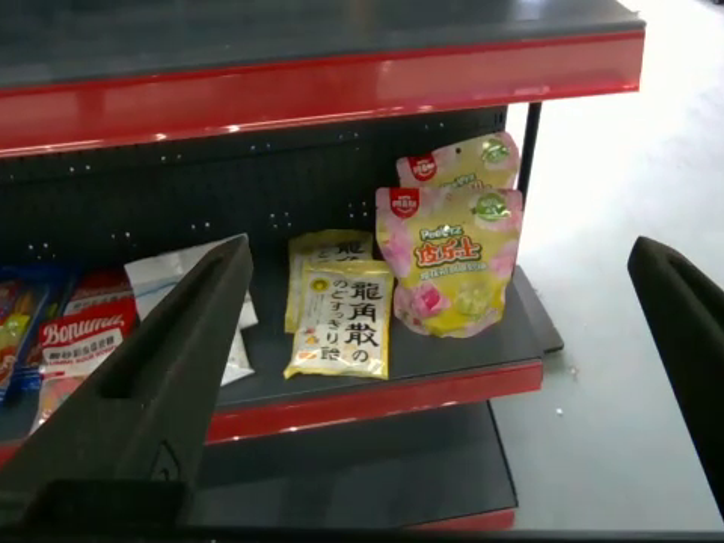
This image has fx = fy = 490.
- how far the spot at x=412, y=55 from the soft pink-and-green pouch at x=451, y=257
Answer in centimeters.
- 31.5 cm
- Where along the depth axis is the soft pink-and-green pouch at x=451, y=257, counting from the camera in centimeters?
- 59.8 cm
- Of the spot at x=412, y=55 and the spot at x=207, y=151, is the latter farther from the camera? Write 1 for yes and 0 for no.
- 1
- Identify the one closer to the camera: the spot at x=205, y=118 or the spot at x=100, y=248.
- The spot at x=205, y=118
- How far is the spot at x=590, y=356 away from the spot at x=205, y=118 in centimeters?
- 116.2 cm
- how about the spot at x=314, y=172, is it farther than 30 cm from the camera
Write 1 for yes and 0 for no.
- 1
